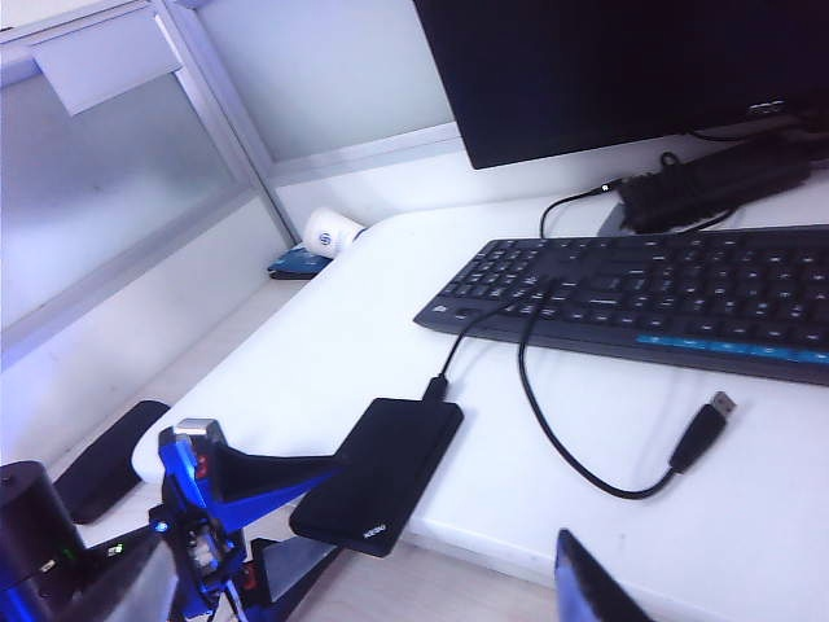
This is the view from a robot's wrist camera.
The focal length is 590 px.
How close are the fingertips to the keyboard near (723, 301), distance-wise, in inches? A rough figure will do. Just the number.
14

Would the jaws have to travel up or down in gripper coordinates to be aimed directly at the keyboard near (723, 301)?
down

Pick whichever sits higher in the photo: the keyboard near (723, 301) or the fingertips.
the keyboard near (723, 301)

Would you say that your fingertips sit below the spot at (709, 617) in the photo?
no

